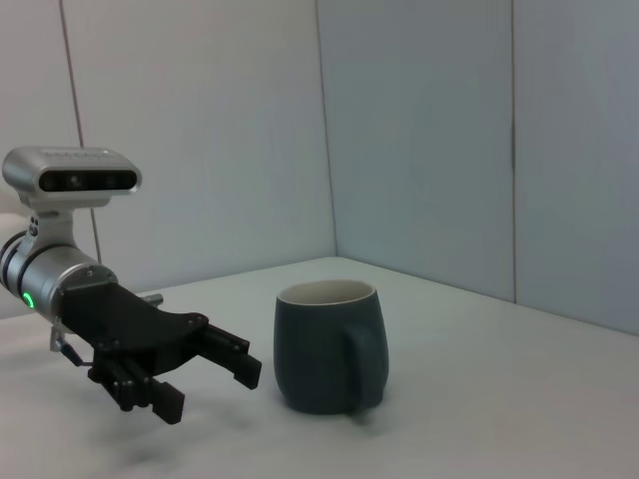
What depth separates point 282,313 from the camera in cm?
46.3

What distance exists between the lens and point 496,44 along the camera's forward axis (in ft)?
2.175

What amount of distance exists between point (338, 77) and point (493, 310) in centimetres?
46.0

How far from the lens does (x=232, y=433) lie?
0.438 m

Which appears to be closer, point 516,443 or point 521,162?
point 516,443

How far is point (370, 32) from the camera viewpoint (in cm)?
85.5

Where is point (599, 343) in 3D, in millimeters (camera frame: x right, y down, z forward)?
(252, 95, 564)

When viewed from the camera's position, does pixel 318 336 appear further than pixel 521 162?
No

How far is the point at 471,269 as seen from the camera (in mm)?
750

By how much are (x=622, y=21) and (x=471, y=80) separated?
19.0cm

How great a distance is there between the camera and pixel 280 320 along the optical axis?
1.531ft

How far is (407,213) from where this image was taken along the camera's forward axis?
0.846 m

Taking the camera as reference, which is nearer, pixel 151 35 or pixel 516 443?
pixel 516 443

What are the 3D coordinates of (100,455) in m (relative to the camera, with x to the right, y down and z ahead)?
(-0.156, 0.148, 0.421)

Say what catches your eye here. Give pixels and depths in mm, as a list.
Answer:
- cup [328,344]: 442 mm

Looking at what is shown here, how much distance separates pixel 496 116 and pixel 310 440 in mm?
428

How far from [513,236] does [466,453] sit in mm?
345

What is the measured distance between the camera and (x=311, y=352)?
447mm
